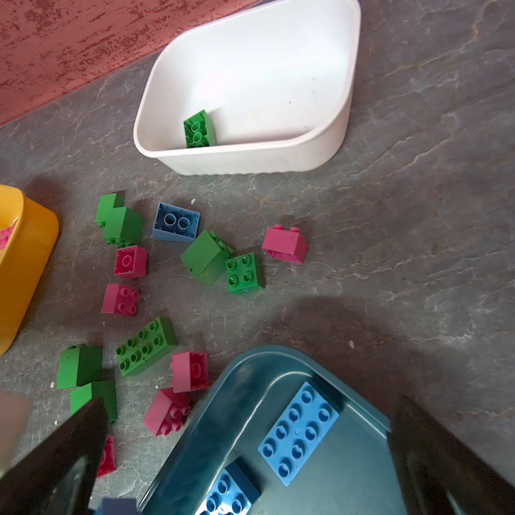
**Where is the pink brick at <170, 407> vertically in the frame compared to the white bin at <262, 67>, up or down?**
down

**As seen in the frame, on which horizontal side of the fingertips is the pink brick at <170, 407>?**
left

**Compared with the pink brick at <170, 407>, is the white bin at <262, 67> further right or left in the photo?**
right

